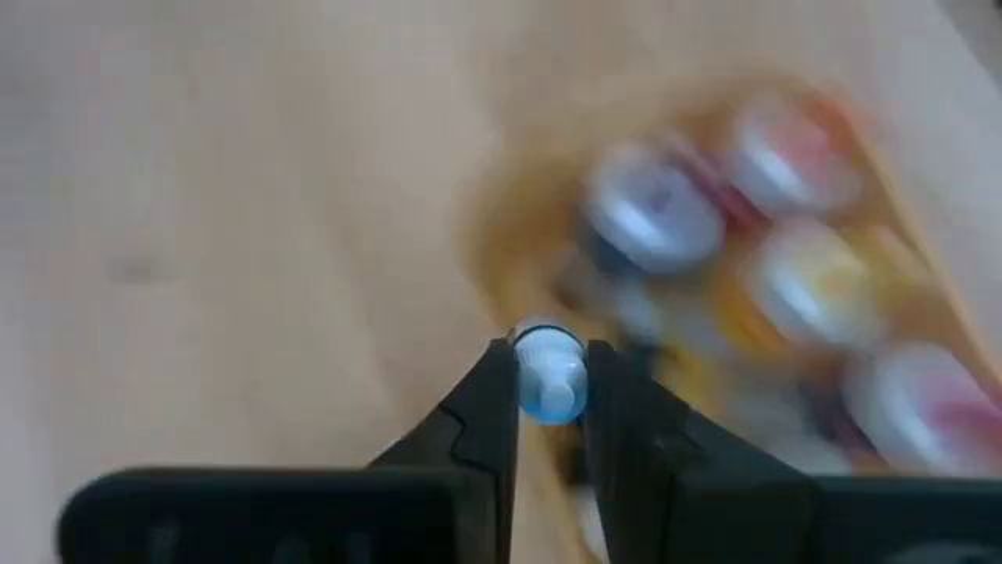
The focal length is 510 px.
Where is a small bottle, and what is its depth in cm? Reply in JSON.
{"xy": [547, 376], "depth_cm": 9.4}
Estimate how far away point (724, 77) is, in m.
0.27
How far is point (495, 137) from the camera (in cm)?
25.3
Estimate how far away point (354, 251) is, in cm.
23.7
